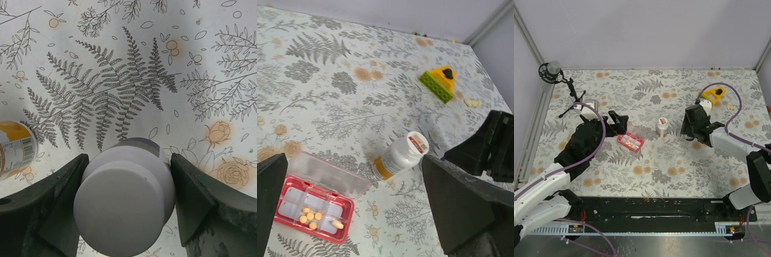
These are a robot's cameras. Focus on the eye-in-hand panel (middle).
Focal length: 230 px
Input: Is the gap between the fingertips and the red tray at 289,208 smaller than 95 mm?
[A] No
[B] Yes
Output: A
